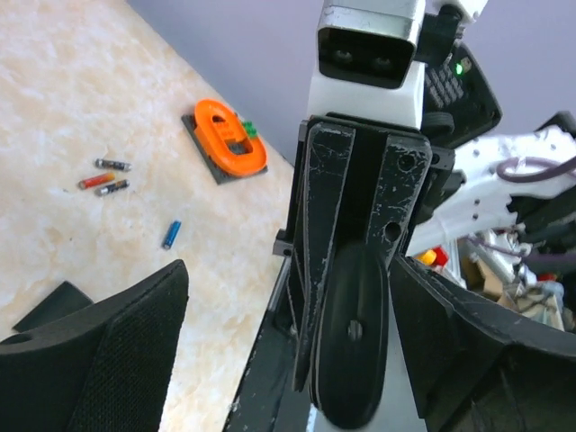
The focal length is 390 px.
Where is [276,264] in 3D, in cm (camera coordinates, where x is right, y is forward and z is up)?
(-1.8, 63.7, -7.8)

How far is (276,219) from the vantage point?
69.0 centimetres

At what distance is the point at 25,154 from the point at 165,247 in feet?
0.61

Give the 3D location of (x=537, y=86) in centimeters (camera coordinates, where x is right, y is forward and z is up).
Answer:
(43.7, 66.6, 22.6)

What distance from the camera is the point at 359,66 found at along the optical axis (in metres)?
0.18

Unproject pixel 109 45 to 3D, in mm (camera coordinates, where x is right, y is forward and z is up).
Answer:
(-275, 599, 263)

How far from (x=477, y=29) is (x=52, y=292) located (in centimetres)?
71.1

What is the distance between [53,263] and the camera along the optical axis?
0.40 metres

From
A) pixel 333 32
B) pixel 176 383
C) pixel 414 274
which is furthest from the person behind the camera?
pixel 176 383

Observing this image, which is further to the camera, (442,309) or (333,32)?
(333,32)

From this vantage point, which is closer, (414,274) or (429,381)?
(429,381)

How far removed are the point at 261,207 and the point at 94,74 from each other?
0.32m

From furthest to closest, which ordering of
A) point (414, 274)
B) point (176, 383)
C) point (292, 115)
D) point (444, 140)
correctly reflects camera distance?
point (292, 115) > point (176, 383) > point (444, 140) > point (414, 274)

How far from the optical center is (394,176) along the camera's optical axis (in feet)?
0.59

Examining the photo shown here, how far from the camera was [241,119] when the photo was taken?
0.82 meters

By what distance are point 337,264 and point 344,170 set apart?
1.75 inches

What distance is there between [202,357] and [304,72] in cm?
53.6

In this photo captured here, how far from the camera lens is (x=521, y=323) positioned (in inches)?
3.36

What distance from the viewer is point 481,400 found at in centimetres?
8.5

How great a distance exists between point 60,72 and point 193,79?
0.24 metres

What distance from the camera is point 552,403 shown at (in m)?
0.07

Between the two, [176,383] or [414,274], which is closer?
[414,274]

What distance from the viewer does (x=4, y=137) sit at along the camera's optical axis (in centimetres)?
42.5
